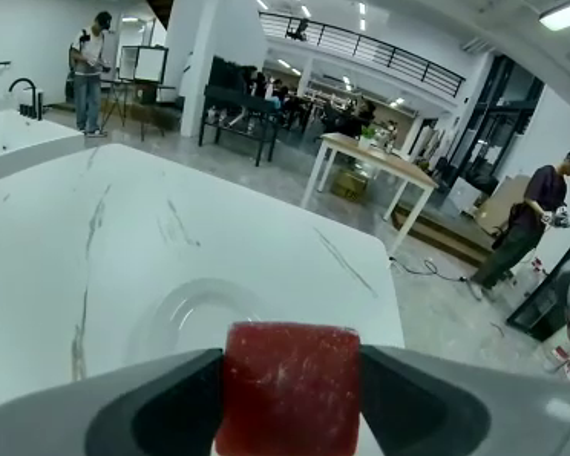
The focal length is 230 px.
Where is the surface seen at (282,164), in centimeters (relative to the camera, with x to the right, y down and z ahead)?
(-3.6, -97.5, 345.6)

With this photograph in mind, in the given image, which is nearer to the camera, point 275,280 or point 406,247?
point 275,280

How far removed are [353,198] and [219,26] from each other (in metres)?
3.377

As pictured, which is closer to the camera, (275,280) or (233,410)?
(233,410)

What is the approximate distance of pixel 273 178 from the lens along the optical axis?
2.883 metres

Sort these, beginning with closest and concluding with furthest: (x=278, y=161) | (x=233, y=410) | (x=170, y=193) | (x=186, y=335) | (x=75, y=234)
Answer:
1. (x=233, y=410)
2. (x=186, y=335)
3. (x=75, y=234)
4. (x=170, y=193)
5. (x=278, y=161)

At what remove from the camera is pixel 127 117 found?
3776 mm

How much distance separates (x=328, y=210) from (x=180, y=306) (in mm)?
2421

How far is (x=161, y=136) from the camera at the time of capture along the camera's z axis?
125.70 inches

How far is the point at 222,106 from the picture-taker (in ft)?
10.704

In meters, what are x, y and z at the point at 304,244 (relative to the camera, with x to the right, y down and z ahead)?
(0.031, 0.026, 0.374)

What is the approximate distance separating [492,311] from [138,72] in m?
4.926

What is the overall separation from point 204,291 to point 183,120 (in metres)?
4.071

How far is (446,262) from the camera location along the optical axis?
2274 mm

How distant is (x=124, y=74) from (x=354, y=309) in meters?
3.947

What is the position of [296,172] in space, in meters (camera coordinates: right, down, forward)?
(0.168, -0.826, 3.338)

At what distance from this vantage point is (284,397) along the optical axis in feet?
0.256

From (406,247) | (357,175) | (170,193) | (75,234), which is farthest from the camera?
(357,175)

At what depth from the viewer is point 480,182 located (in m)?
3.728

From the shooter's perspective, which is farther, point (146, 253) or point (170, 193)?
point (170, 193)

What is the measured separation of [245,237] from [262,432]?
28.2 cm

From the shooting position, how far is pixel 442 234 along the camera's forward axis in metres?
2.642

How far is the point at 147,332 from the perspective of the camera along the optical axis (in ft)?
0.575
